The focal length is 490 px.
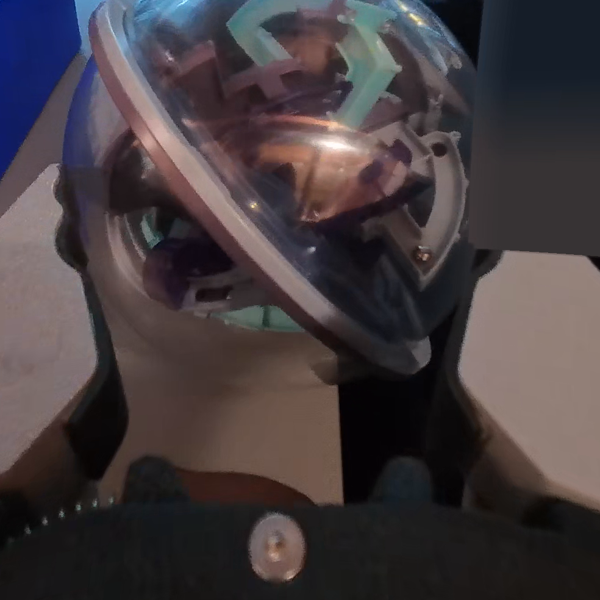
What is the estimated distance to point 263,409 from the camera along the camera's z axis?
270 millimetres

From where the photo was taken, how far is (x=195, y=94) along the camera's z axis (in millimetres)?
112

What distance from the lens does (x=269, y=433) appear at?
0.26 meters

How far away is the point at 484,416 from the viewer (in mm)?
72

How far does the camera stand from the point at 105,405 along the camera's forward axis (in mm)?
74

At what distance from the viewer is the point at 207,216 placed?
0.10 metres

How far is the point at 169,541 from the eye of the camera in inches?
2.19

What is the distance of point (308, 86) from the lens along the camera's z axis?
0.384 ft

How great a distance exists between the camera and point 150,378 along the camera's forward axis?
10.65 inches
